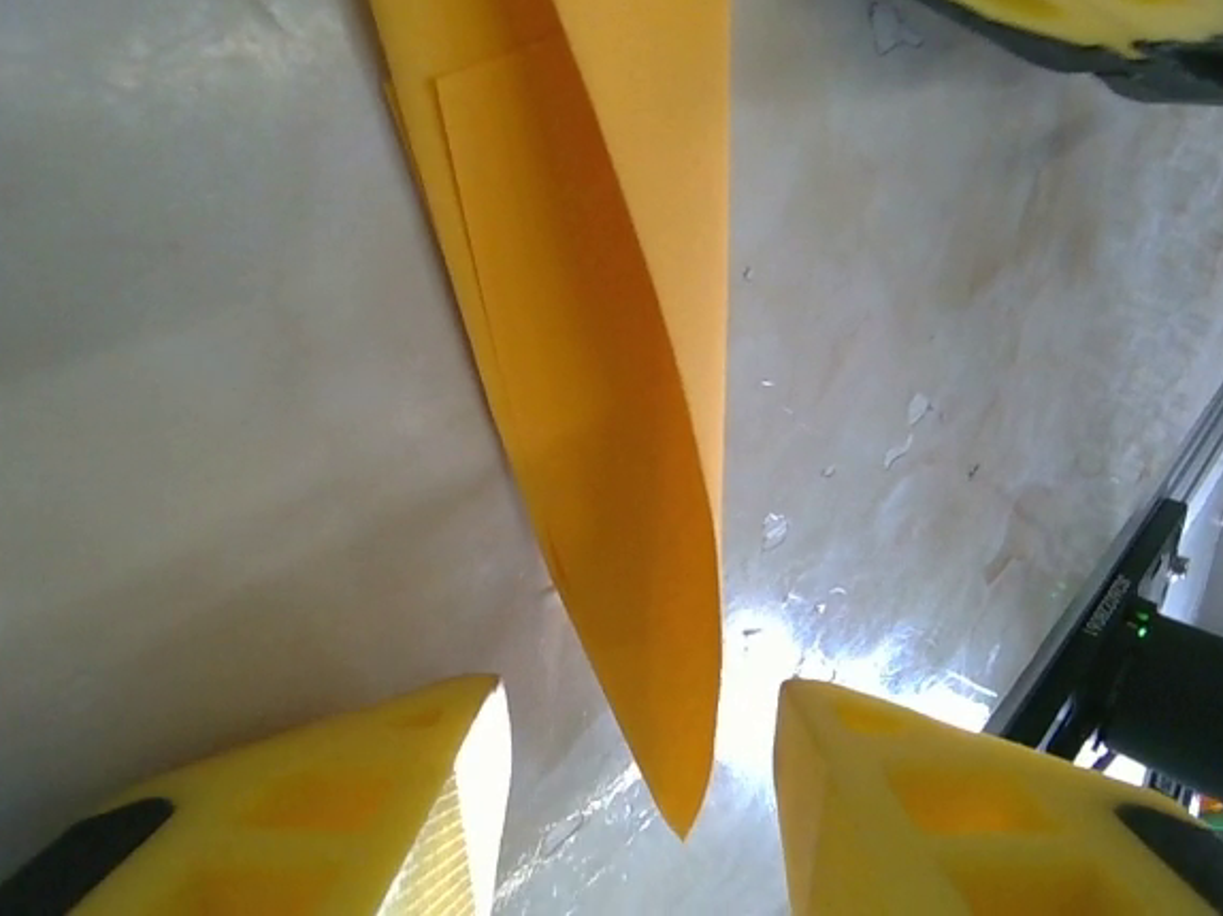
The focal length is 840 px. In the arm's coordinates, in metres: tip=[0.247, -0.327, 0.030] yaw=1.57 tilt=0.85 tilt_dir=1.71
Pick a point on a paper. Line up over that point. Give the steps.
Paper: at (552, 26)
Where the gripper would land: (586, 682)
Error right in the picture: about -0.002 m
Error up in the picture: about 0.071 m
Picture right, in the arm's axes = (cos(yaw), sin(yaw)) = (cos(1.57), sin(1.57)) = (0.001, 1.000)
Picture up, in the arm's axes = (-sin(yaw), cos(yaw)) = (-1.000, 0.001)
Move = error right * picture right + error up * picture up = -0.002 * (0.001, 1.000) + 0.071 * (-1.000, 0.001) = (-0.071, -0.002) m
Goal = tip + move = (0.247, -0.327) + (-0.071, -0.002) = (0.176, -0.329) m
Length of the move = sqrt((-0.071)^2 + (-0.002)^2) = 0.071 m
Lined up before moving (within 0.02 m)? 0.071 >= 0.02, so no
